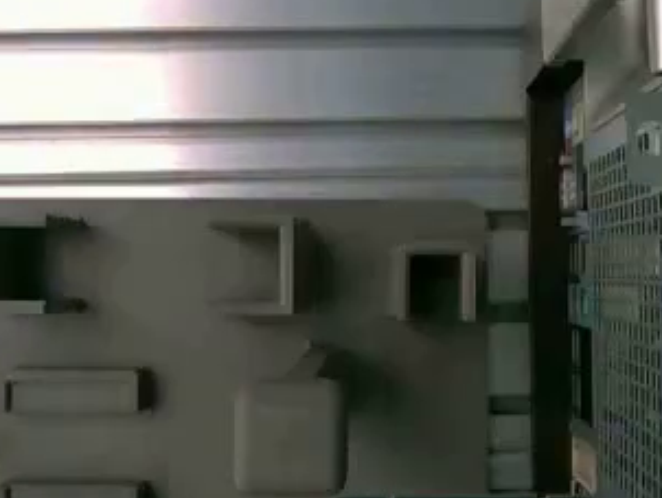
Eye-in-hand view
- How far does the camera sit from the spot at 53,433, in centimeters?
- ~36.9 cm
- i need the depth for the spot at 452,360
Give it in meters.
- ~0.363 m
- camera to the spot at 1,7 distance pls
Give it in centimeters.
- ~38.7 cm
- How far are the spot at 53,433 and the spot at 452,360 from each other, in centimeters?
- ~16.8 cm
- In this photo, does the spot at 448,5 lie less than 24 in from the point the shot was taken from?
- yes
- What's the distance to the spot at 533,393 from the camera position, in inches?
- ~14.0 in
